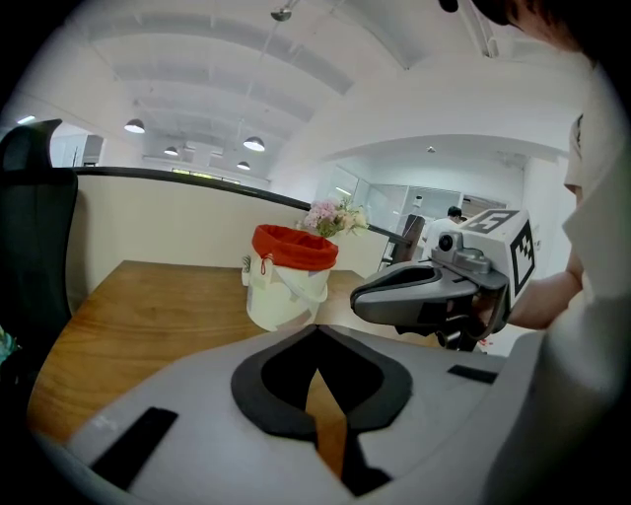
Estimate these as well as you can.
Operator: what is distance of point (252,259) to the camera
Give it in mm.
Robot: 281 mm
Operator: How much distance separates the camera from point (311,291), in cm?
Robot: 27.8 cm
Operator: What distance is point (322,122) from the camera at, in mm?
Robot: 2724 mm
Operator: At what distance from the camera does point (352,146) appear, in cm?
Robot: 211.0 cm
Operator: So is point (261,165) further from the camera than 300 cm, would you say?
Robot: Yes
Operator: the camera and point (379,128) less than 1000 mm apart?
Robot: No
